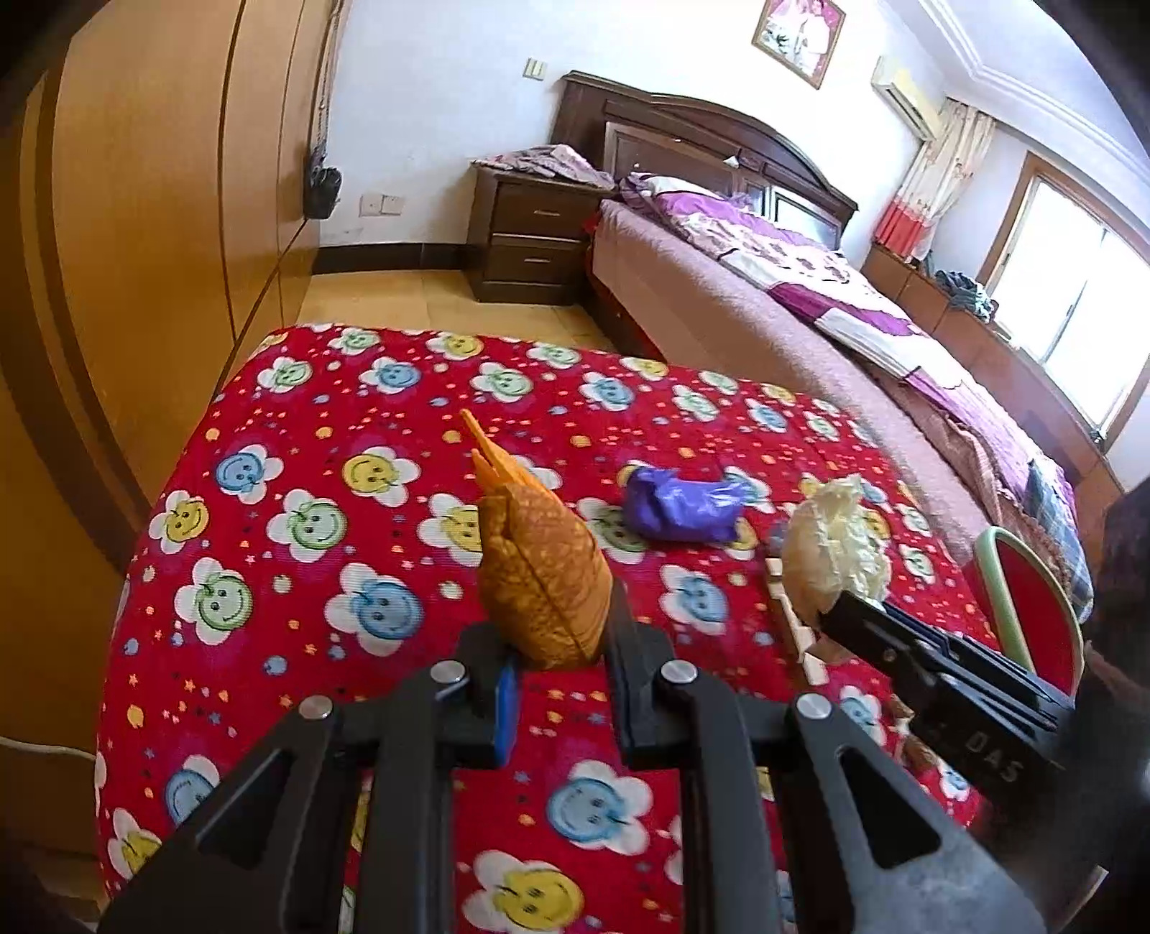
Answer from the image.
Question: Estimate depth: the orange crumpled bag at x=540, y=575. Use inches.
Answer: Somewhere near 3.1 in.

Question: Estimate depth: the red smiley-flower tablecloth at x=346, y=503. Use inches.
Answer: Somewhere near 7.5 in.

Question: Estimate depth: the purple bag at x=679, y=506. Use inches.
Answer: Somewhere near 8.2 in.

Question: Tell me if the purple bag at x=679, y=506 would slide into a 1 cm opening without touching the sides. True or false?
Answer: False

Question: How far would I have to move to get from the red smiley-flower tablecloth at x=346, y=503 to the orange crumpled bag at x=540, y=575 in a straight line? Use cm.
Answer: Approximately 15.1 cm.

